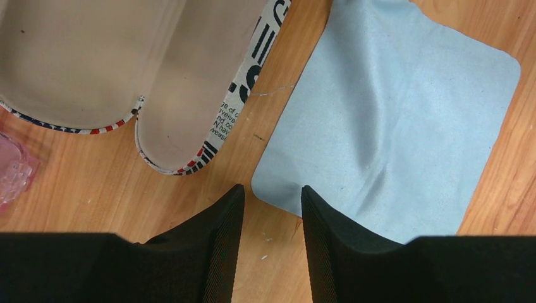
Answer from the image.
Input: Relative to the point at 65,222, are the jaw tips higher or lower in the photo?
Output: higher
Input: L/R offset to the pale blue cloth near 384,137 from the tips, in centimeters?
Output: right: 6.6
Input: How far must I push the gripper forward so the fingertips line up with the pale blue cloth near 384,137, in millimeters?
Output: 31
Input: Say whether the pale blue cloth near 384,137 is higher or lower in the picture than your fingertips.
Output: higher
